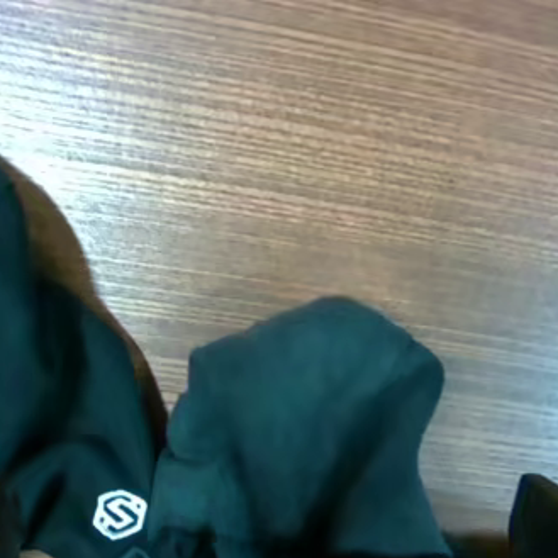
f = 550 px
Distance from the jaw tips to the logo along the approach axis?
Roughly 7.1 cm
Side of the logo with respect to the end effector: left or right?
Left
